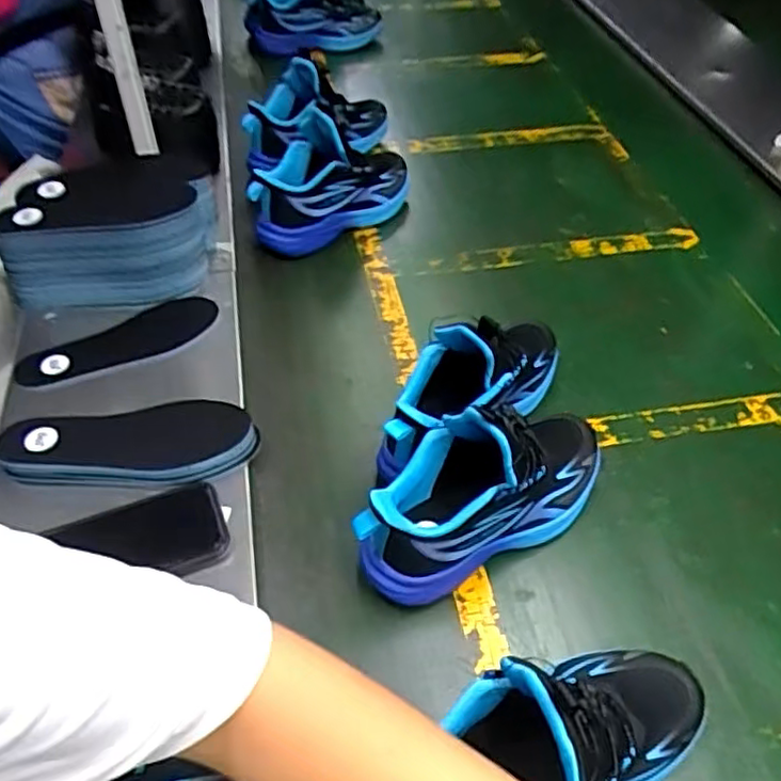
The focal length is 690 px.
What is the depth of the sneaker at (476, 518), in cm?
57.2
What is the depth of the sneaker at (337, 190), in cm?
91.3
